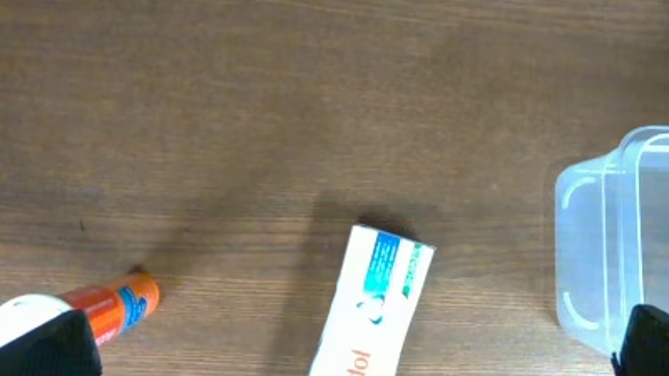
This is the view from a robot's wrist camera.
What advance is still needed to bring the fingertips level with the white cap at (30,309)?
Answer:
0.075 meters.
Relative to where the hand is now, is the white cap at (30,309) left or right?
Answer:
Left.
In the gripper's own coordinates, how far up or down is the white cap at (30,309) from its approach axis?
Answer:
Down: 0.065 meters.
